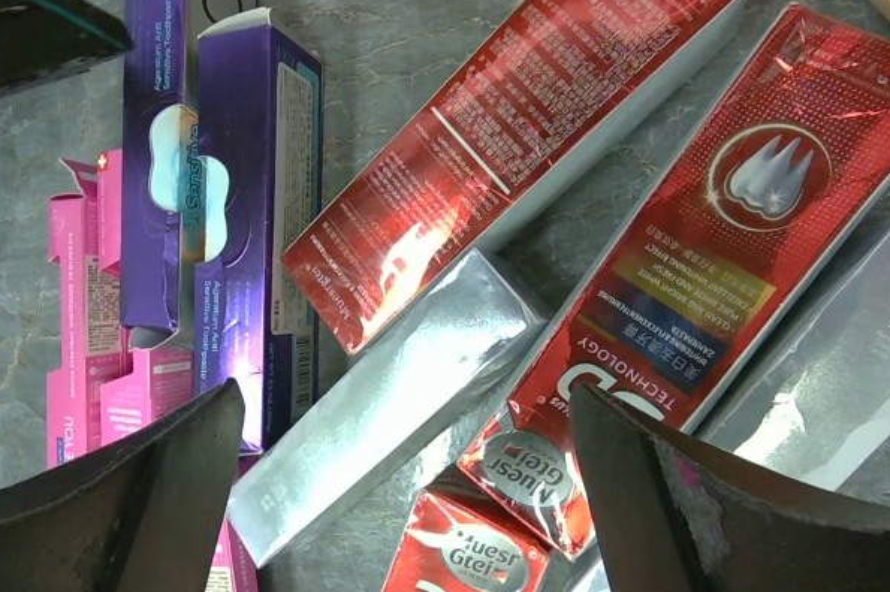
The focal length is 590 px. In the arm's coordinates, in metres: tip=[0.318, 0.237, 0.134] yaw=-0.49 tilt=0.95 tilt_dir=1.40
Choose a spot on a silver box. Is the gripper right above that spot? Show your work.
Silver box: pixel (464, 337)
Spot straight below the gripper: (485, 374)
Error right in the image ≈ -0.008 m
Error up in the image ≈ 0.014 m
Image right, in the arm's axes = (cos(yaw), sin(yaw)) = (cos(-0.49), sin(-0.49)) = (0.882, -0.471)
Image up, in the arm's axes = (-sin(yaw), cos(yaw)) = (0.471, 0.882)
Move = error right × image right + error up × image up = -0.008 × (0.882, -0.471) + 0.014 × (0.471, 0.882) = (0.000, 0.016) m
Target = tip + move = (0.318, 0.237) + (0.000, 0.016) = (0.318, 0.253) m
Distance to move = √(0.000² + 0.016²) = 0.016 m
Lined up (within 0.02 m)? 0.016 < 0.02, so yes
